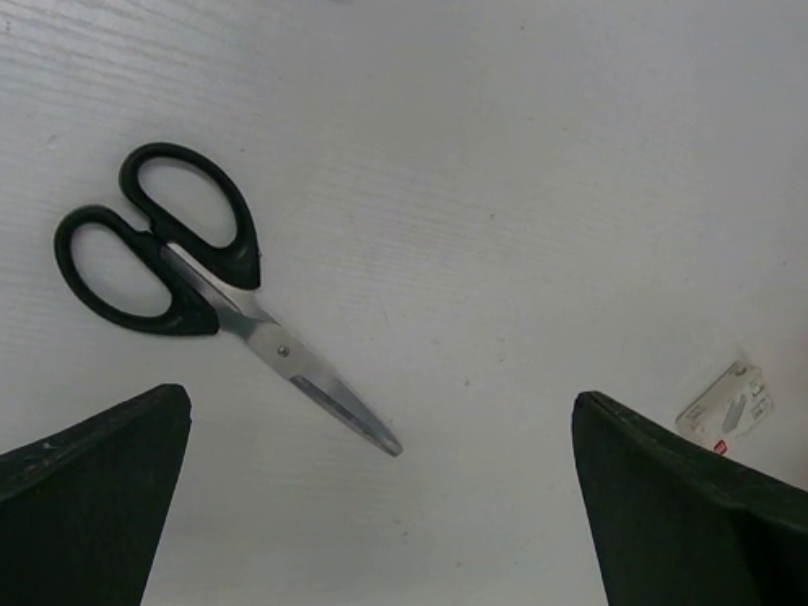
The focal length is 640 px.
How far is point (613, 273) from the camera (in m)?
0.310
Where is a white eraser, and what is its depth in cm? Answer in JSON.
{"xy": [737, 403], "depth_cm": 34.4}
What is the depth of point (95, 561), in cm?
10.6
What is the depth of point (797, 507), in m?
0.080
